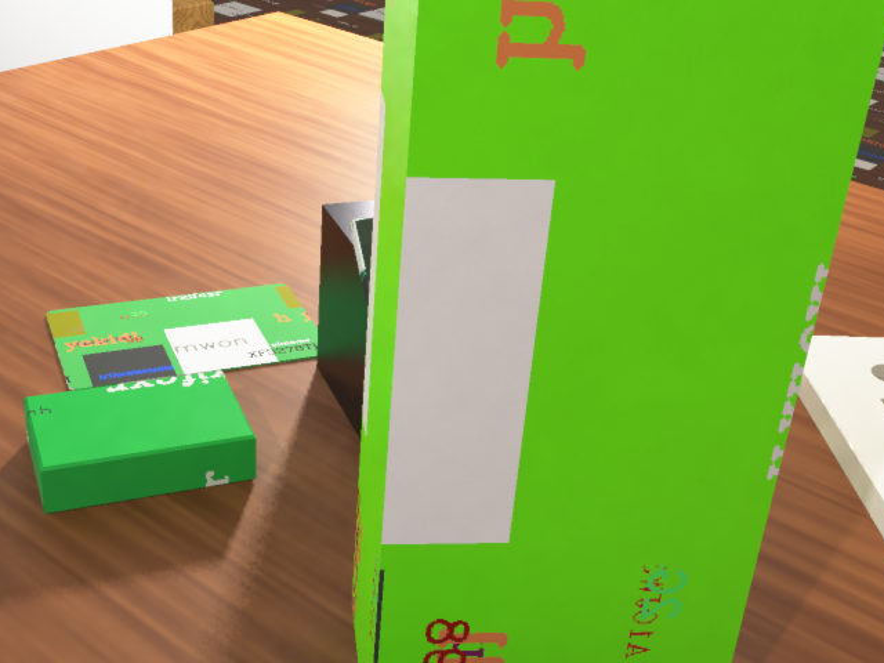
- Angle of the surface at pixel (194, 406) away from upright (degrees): 90 degrees
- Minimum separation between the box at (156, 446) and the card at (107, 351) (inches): 0.9 inches
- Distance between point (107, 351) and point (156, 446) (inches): 3.2 inches
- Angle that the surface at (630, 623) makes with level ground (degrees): 90 degrees
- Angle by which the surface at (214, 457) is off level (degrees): 90 degrees
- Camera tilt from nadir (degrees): 62 degrees
